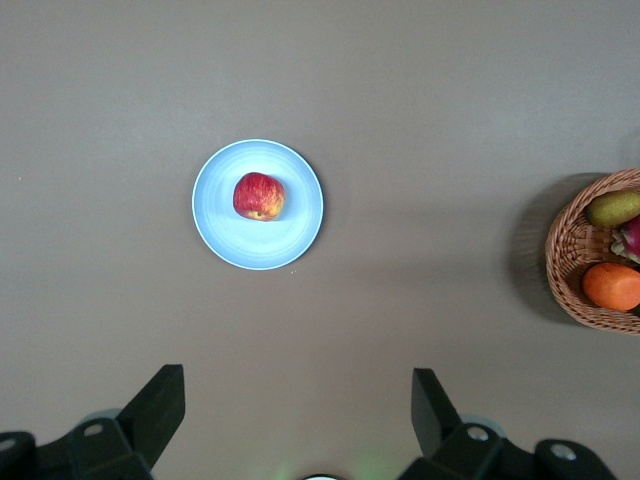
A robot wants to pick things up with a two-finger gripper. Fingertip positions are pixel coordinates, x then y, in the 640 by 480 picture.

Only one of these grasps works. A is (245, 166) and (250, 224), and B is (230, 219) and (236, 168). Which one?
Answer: A

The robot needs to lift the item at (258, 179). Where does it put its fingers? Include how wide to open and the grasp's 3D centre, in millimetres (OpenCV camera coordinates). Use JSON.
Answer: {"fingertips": [[246, 167], [272, 225]], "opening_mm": 90, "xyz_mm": [-90, -67, 554]}

